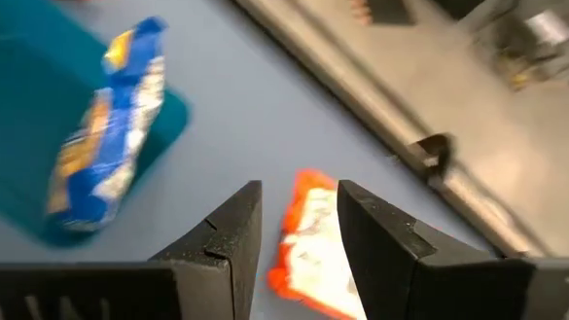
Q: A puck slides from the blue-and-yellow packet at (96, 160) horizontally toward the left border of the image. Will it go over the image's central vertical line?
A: No
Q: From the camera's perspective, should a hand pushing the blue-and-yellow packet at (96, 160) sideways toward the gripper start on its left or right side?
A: Left
